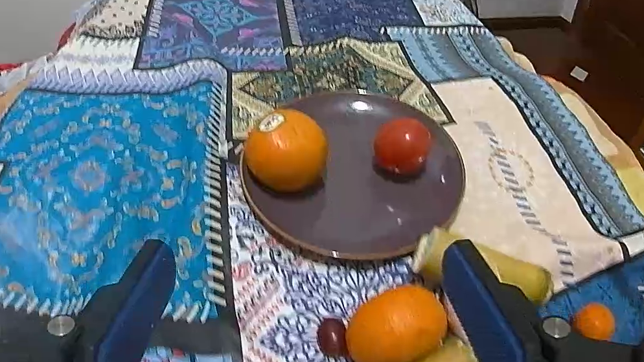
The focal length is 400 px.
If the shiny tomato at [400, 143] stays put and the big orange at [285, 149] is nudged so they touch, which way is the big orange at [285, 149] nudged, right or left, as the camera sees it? right
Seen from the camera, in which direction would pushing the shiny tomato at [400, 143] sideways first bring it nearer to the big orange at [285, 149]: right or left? left
